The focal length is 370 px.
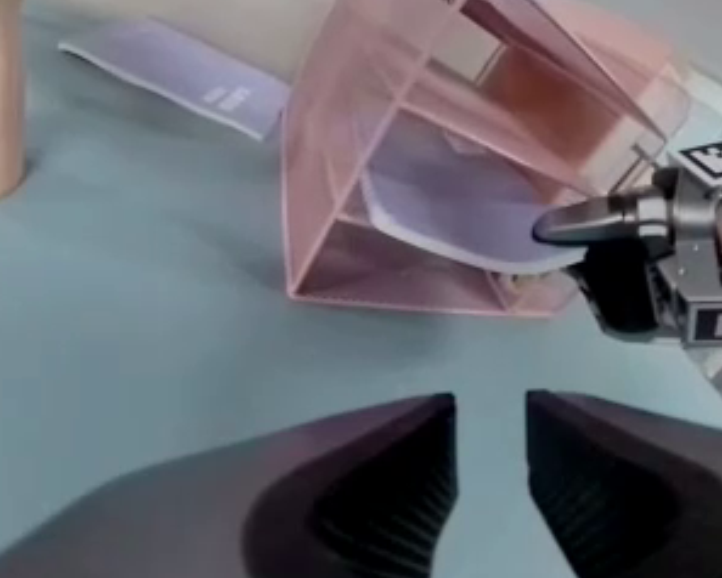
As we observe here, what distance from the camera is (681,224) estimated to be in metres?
0.175

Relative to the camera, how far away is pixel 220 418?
194mm

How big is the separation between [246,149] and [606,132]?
0.367m

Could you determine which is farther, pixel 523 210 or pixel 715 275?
pixel 523 210

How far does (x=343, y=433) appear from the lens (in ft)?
0.277

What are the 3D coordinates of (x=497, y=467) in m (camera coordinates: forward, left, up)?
(0.236, -0.087, -0.128)

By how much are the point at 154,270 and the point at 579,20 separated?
0.487 meters

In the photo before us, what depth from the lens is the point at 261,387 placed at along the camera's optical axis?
0.215 metres

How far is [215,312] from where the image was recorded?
0.234 m

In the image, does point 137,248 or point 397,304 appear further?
point 397,304

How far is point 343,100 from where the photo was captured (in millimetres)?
237

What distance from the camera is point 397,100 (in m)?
0.165

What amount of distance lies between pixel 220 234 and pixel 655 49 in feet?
1.404

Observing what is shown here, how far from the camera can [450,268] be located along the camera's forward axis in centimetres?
38.3

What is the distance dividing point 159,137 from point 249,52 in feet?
0.931

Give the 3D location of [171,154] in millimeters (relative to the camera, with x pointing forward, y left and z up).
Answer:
(304, 169, 108)

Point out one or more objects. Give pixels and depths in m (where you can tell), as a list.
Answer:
- flat booklet (173, 71): 0.378 m
- thin pale notebook (450, 227)
- pink mesh desk organizer (424, 125)

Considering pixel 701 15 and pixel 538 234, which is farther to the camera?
pixel 701 15
